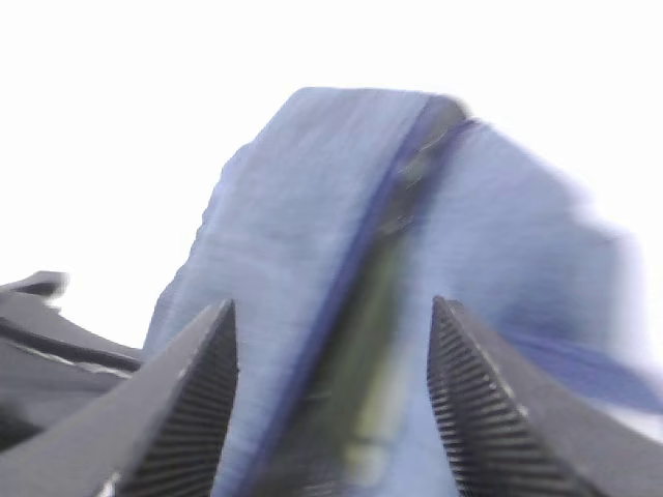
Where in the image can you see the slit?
[363, 343]

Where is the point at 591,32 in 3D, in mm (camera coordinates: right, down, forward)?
(126, -97, 252)

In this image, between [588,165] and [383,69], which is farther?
[383,69]

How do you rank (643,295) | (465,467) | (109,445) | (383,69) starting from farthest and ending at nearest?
(383,69) > (643,295) > (465,467) > (109,445)

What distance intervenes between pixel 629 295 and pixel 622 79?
101 mm

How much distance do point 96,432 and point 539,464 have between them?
0.191 feet

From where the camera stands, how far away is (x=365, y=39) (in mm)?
366

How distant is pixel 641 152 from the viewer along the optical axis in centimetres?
23.1

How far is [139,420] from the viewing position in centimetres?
7.2

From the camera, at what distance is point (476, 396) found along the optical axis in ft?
0.292

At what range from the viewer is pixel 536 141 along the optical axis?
26.5cm

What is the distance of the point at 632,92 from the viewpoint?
236 mm

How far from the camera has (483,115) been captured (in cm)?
28.9

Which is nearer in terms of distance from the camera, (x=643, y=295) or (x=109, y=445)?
(x=109, y=445)

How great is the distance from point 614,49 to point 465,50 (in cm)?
8.4

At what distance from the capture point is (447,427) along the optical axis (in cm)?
10.6

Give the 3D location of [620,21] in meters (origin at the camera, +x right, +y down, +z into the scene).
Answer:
(0.135, -0.099, 0.242)

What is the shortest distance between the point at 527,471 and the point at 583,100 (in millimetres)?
229
